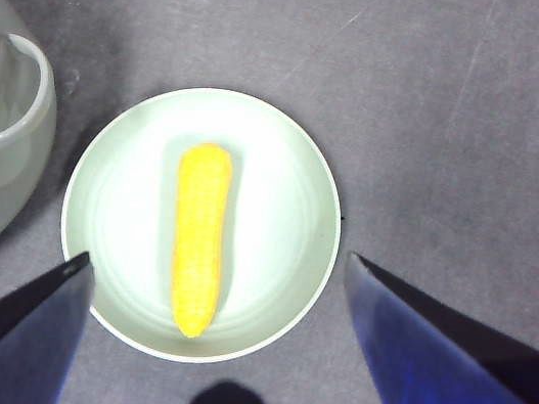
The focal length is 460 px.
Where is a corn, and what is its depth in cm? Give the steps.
Location: (199, 238)
Endpoints: (192, 337), (206, 143)
Apparent span = √((206 − 192)² + (337 − 143)²) = 195 px
Actual span ≈ 13.3 cm
Depth = focal length × actual span ÷ apparent span = 460 × 13.3 ÷ 195 = 31.4 cm
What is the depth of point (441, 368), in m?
0.087
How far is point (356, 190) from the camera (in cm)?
36.1
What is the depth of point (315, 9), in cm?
41.3
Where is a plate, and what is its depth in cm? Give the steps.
Location: (294, 185)
Endpoints: (143, 101), (261, 347)
Apparent span = √((261 − 143)² + (347 − 101)²) = 273 px
Actual span ≈ 19.9 cm
Depth = focal length × actual span ÷ apparent span = 460 × 19.9 ÷ 273 = 33.5 cm
